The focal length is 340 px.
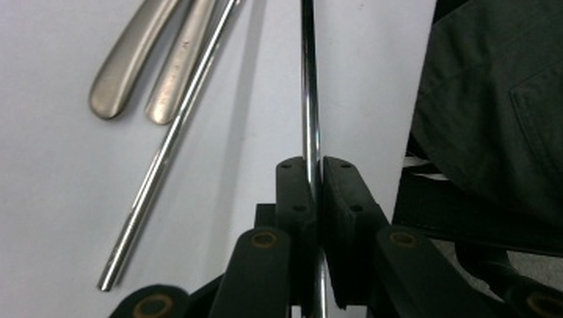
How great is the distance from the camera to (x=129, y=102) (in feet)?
0.498

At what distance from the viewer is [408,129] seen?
0.165m

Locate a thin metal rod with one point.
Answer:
[308, 91]

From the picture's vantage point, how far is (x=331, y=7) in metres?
0.158

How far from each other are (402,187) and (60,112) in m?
0.255

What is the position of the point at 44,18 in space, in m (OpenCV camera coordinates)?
(-0.102, -0.061, 0.147)

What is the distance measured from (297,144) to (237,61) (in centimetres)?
4.7

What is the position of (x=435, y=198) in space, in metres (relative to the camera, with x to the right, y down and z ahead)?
(0.137, 0.035, 0.301)

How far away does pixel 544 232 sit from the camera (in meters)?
0.307

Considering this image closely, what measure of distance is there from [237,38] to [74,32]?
0.071 metres

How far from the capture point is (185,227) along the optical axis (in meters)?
0.157

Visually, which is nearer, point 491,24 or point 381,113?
point 381,113

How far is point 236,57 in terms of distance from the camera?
156 millimetres

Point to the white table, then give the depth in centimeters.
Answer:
[24, 209], 15.0 centimeters

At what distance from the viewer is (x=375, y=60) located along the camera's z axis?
0.161 m

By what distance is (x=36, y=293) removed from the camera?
0.152 m

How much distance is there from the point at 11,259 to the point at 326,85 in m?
0.162

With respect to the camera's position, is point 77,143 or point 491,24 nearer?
point 77,143

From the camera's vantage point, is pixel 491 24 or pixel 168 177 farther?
pixel 491 24
